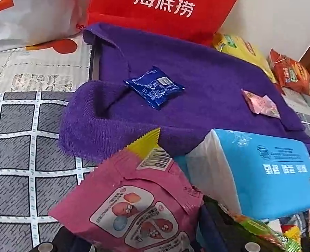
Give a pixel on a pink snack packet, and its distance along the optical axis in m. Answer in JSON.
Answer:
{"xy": [139, 205], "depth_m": 0.084}

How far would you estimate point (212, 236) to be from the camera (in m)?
0.08

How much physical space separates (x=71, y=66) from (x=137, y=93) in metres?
0.10

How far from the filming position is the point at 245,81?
14.84 inches

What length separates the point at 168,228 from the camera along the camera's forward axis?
0.09m

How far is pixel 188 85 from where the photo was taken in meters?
0.31

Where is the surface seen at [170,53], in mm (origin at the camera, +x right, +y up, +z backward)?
(27, 122, -338)

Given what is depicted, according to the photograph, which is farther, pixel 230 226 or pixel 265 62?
pixel 265 62

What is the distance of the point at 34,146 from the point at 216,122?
21.4 centimetres

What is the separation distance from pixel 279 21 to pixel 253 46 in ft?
0.51

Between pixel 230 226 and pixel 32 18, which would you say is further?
pixel 32 18

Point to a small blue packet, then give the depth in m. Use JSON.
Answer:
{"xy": [153, 87], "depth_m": 0.247}

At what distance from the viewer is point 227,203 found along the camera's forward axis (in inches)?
5.77

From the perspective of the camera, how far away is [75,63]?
268 millimetres

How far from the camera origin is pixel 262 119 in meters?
0.31

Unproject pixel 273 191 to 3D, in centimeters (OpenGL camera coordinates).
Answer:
(10.0, -5.2, -15.1)

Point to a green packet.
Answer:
(264, 230)

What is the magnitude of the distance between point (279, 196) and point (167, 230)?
12.0 centimetres

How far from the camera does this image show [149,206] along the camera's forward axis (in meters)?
0.09

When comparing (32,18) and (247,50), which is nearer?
(32,18)
